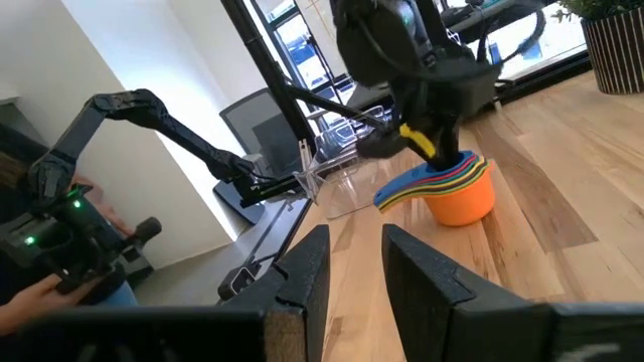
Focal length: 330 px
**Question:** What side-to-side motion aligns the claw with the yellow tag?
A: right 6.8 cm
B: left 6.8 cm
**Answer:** A: right 6.8 cm

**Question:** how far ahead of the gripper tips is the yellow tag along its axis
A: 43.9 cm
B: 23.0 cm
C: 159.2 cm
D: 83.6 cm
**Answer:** B: 23.0 cm

